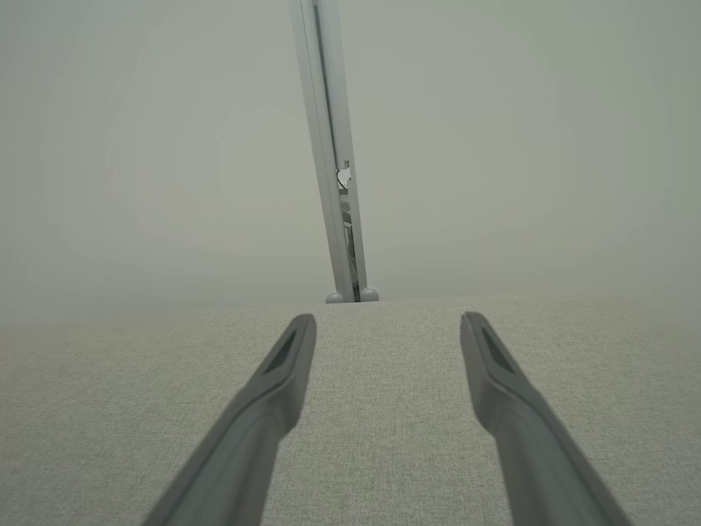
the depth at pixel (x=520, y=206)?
26.2 inches

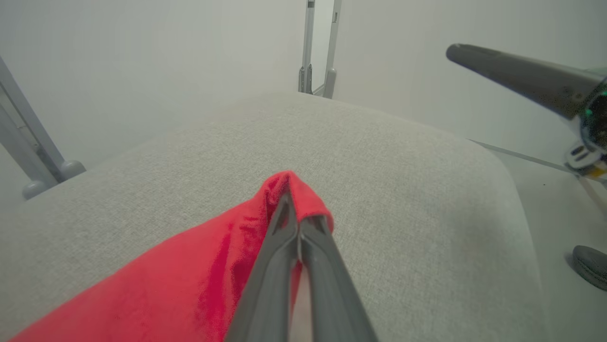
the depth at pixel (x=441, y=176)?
11.3 inches

